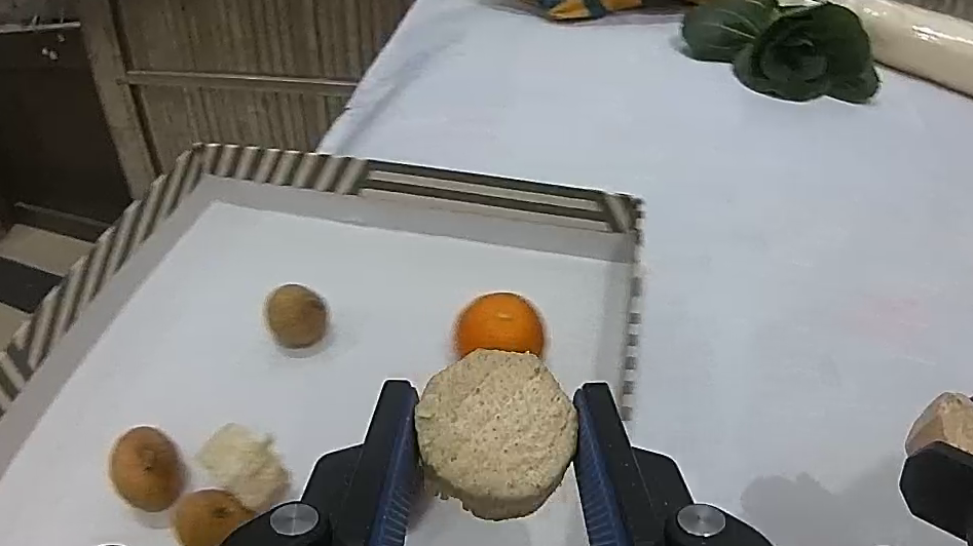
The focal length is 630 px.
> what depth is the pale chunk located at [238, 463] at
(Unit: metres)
I'd estimate 0.173 metres.
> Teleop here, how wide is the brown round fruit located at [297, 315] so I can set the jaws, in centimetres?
Maybe 2.6 centimetres.
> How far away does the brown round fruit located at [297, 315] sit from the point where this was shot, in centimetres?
I'd say 23.3 centimetres.
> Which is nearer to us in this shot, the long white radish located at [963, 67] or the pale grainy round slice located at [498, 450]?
The pale grainy round slice sits closer.
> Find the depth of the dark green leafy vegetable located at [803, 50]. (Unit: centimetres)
44.4 centimetres from the camera.
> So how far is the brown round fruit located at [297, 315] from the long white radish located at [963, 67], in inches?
Roughly 23.2 inches.
